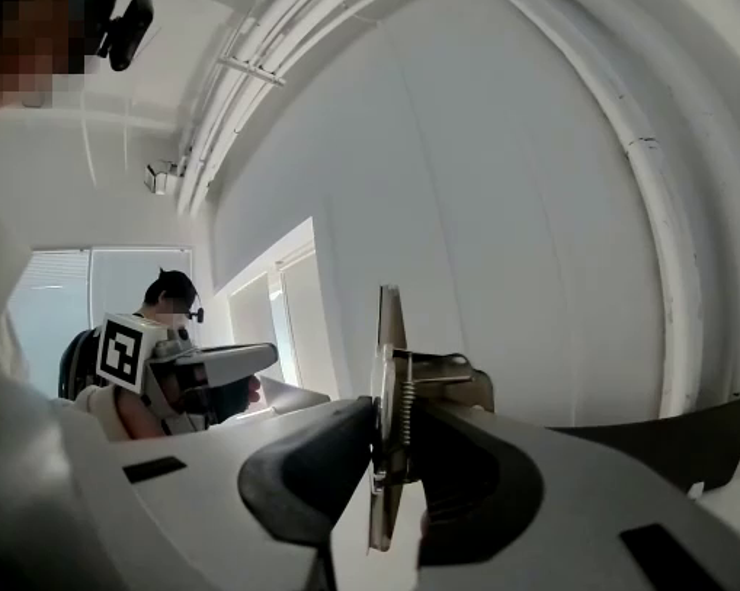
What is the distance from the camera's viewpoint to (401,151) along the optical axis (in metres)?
0.66

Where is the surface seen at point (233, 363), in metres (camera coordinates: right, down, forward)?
(-0.152, 0.075, 0.220)

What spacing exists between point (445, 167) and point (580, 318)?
0.55m

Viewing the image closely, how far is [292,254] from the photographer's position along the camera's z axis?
1.38 meters

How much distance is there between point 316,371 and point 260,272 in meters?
0.91

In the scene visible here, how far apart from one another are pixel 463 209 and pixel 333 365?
756 millimetres

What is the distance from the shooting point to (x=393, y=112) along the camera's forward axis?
66.7cm

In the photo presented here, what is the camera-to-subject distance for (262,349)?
0.774ft

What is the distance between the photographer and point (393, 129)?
2.206 ft

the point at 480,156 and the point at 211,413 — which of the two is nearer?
the point at 211,413

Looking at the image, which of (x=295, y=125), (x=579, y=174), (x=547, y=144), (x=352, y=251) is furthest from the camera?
(x=295, y=125)

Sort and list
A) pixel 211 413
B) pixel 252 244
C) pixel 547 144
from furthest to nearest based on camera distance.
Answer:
pixel 252 244 > pixel 547 144 > pixel 211 413

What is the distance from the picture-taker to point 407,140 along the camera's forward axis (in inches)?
25.13

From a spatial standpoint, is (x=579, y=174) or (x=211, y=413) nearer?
(x=211, y=413)

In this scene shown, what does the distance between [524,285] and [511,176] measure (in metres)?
0.29

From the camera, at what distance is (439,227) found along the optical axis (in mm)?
597

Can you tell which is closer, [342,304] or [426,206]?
[426,206]

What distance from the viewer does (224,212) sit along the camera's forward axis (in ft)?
6.49

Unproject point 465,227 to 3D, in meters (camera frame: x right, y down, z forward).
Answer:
(0.260, -0.187, 0.547)

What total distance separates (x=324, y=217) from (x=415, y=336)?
0.63 meters

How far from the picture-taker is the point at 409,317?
0.68 meters

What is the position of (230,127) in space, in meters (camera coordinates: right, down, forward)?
(-1.049, -1.213, 1.235)

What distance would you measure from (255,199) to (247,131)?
0.97 metres
